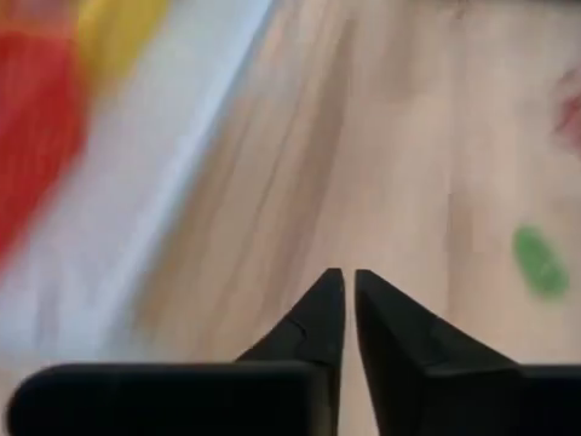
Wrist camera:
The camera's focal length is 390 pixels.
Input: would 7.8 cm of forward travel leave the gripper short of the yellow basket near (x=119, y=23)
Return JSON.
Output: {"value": true}
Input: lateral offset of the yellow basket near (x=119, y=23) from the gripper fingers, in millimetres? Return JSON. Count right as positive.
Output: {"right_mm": -104}
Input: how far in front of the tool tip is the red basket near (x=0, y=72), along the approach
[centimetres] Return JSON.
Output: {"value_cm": 6.7}
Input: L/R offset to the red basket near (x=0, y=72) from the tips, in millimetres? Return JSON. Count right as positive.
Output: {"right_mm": -134}
